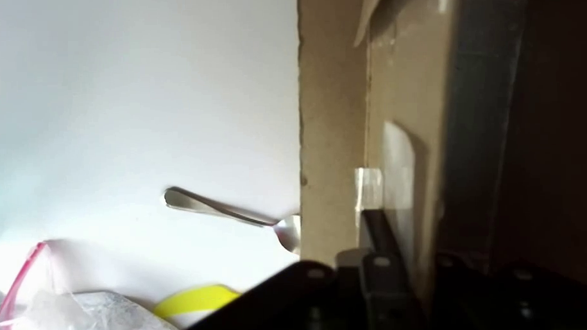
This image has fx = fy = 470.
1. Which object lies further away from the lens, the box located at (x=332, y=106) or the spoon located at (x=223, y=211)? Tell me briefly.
the spoon
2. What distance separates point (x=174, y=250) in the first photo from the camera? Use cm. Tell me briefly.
I'd say 45.0 cm.
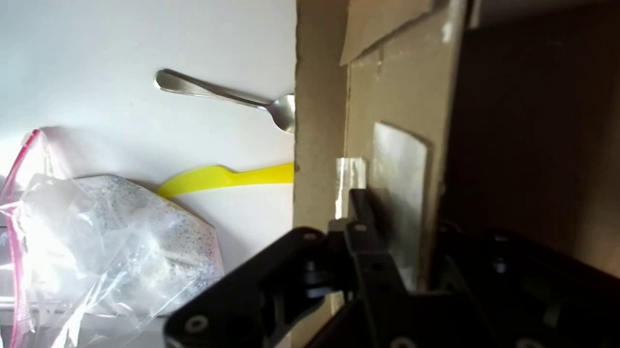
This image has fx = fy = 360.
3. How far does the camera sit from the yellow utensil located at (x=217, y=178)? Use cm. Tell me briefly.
36.1 cm, roughly.
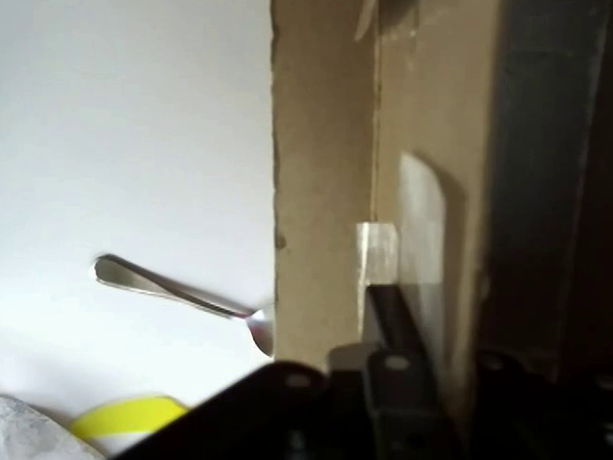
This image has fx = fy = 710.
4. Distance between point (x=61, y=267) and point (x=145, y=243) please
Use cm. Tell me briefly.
Close to 6.2 cm.
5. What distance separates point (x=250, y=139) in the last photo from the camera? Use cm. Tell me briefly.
Roughly 45.7 cm from the viewpoint.
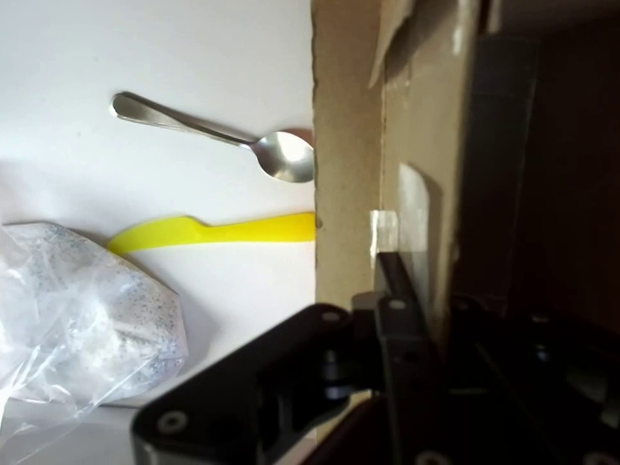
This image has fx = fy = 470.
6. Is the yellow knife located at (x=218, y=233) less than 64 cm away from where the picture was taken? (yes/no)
Yes.
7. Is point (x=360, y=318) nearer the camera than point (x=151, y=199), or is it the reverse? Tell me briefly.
Point (x=360, y=318) is nearer.
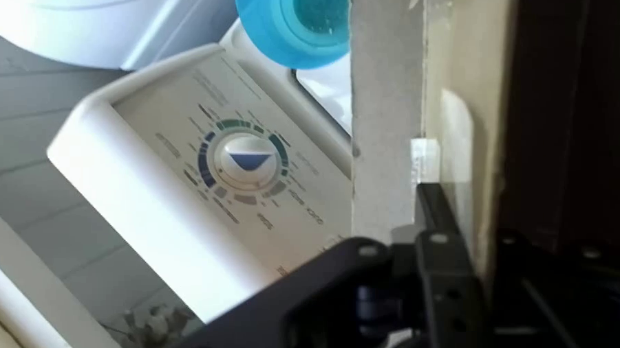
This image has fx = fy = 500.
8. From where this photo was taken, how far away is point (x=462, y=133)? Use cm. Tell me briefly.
Around 13.0 cm.
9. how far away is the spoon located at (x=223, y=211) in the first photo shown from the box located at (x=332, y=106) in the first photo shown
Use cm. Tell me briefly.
It's about 26.6 cm.
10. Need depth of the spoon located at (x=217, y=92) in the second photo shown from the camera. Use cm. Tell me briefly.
Roughly 33.9 cm from the viewpoint.
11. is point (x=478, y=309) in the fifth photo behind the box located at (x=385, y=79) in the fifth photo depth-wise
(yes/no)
No.
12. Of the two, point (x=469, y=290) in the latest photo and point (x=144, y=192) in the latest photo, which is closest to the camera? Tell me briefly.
That would be point (x=469, y=290) in the latest photo.
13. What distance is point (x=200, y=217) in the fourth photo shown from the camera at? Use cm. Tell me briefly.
That's 37.7 cm.
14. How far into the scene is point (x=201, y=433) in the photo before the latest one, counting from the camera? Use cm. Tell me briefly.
8.3 cm, roughly.
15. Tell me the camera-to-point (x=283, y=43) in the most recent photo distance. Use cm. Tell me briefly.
The camera is 42.8 cm from point (x=283, y=43) in the most recent photo.
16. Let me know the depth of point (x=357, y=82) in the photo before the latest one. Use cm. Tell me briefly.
About 19.0 cm from the camera.
